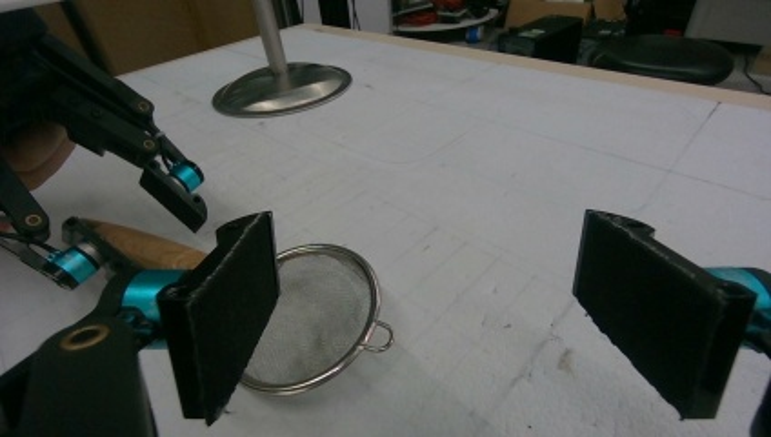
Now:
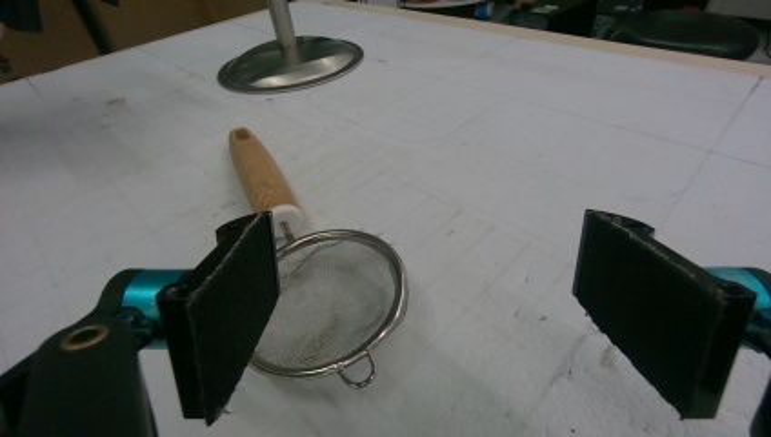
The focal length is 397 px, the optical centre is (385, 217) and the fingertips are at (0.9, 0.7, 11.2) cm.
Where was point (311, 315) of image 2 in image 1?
[294, 329]
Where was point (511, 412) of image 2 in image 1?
[475, 411]
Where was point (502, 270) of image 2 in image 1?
[473, 282]
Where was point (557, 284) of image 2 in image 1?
[522, 295]
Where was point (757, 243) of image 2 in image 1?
[706, 254]
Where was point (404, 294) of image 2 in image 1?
[380, 305]
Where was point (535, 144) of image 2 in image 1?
[509, 165]
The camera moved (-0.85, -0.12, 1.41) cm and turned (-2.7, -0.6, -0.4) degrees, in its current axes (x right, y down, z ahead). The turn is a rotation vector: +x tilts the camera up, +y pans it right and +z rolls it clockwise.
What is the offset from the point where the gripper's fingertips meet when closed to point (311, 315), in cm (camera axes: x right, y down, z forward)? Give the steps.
Match in image 1: (294, 329)
Lens distortion: small, but there's too little parallax to triangulate reliably
Depth ≈ 16.6 cm
Right of the camera = (x - centre x) · depth / focal length = (311 - 385) · 16.6 / 397 = -3.1 cm
Down from the camera = (y - centre y) · depth / focal length = (315 - 217) · 16.6 / 397 = 4.1 cm
From the fingertips = (right, down, depth) - fingertips = (-3.1, 4.1, 16.6) - (0.9, 0.7, 11.2) = (-4.0, 3.4, 5.4) cm
Would closing now pinch that exact spot? no
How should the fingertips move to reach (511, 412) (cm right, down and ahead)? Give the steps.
Match in image 1: (475, 411)
Lens distortion: small
With the camera's turn undone = (475, 411) rotated by (2.7, 0.6, 0.4) degrees = (476, 389)
Parallax in x = 476 - 511 = -35 px
Pixels from centre = 476 - 385 = 91 px
Depth = (focal length · move right - pixels from centre · move ahead) / parallax = (397 · (-0.85) - 91 · 1.41) / (-35) = (-337.45 - 128.31) / (-35) = -465.76 / (-35) = 13.3 cm
Right of the camera = (x - centre x) · depth / focal length = (511 - 385) · 13.3 / 397 = 4.2 cm
Down from the camera = (y - centre y) · depth / focal length = (412 - 217) · 13.3 / 397 = 6.5 cm
From the fingertips = (right, down, depth) - fingertips = (4.2, 6.5, 13.3) - (0.9, 0.7, 11.2) = (3.3, 5.8, 2.1) cm
Would closing now pinch that exact spot? no
